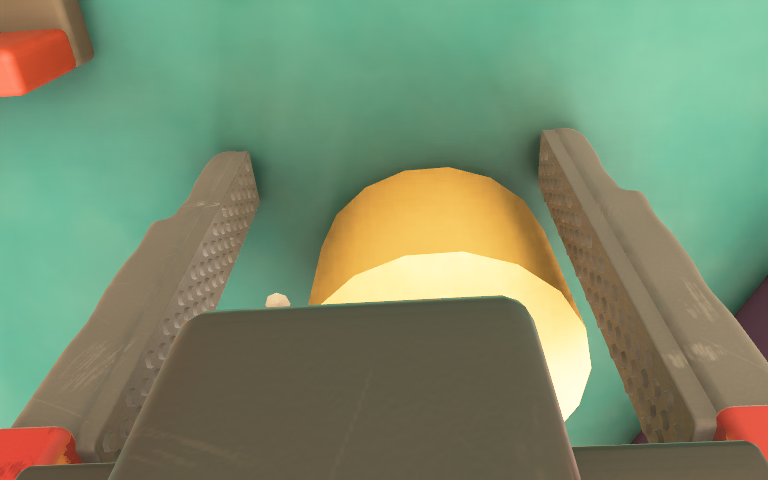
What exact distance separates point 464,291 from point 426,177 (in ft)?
0.14

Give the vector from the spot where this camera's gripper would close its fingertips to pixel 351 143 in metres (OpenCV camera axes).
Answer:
(-0.012, -0.006, -0.003)

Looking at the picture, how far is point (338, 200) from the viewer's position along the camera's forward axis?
0.569 ft

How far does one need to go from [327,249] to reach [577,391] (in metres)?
0.07

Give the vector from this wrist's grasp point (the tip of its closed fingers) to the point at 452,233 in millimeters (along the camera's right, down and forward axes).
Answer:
(12, 19, -37)

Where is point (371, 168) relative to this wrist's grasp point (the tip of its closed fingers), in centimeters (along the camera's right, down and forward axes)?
(-0.7, 0.0, 0.1)

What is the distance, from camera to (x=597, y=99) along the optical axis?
15.6 centimetres

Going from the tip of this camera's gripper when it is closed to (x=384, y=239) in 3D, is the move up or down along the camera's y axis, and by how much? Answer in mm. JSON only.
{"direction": "down", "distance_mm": 21}

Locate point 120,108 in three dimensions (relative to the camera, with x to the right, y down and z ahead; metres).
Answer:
(-0.072, -0.036, 0.161)

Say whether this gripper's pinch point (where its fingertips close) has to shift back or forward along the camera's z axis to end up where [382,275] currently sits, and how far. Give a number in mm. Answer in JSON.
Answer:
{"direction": "back", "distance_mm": 42}

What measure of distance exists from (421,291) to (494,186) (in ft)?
0.16

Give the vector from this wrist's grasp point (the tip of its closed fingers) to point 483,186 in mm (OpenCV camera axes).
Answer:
(23, 6, -11)

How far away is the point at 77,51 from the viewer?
0.476 ft

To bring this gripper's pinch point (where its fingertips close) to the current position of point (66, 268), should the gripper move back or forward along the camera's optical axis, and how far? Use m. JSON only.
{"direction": "forward", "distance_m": 0.021}

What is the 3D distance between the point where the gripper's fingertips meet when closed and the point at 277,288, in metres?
0.06

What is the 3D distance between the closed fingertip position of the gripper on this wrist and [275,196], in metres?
0.04

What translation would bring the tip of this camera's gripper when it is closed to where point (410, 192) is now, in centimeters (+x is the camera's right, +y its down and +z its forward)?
(0.4, 0.9, -1.7)

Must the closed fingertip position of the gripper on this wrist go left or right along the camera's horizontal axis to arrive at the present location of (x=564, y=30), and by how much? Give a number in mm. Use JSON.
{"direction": "right", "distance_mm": 42}

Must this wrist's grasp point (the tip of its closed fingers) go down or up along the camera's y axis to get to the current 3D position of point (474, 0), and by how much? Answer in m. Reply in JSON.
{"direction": "up", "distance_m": 0.038}

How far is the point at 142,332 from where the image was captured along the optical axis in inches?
3.99
